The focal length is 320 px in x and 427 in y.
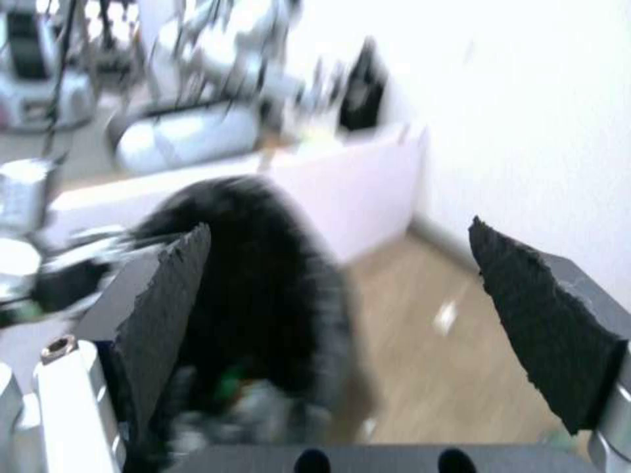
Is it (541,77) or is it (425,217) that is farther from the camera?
(425,217)

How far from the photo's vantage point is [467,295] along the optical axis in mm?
1239

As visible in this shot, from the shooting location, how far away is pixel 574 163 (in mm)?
1114

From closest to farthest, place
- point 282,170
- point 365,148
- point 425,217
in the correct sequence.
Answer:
point 282,170 → point 365,148 → point 425,217

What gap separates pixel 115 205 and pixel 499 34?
4.453 ft

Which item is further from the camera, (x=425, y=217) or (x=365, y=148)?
(x=425, y=217)

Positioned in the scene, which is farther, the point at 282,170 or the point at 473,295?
the point at 473,295

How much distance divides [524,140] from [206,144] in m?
1.192

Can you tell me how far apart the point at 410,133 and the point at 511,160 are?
15.72 inches

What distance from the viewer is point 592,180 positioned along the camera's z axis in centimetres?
108.4

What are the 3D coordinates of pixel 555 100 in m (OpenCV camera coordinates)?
(0.842, -0.352, 1.125)

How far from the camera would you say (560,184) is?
1154 mm

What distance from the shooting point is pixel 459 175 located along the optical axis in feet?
4.725

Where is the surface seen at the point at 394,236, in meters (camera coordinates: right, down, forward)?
(0.370, 0.007, 1.510)

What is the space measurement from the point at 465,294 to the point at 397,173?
0.472 meters

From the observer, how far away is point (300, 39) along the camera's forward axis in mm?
2047

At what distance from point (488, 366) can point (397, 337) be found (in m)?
0.284

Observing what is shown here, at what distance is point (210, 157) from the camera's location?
1.198m

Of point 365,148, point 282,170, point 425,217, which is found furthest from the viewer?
point 425,217

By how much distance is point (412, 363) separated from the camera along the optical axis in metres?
0.988

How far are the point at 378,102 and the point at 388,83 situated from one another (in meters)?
0.088

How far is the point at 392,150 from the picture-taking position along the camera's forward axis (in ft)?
4.390

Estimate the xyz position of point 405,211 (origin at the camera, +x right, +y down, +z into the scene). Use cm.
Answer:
(43.7, -8.4, 156.1)
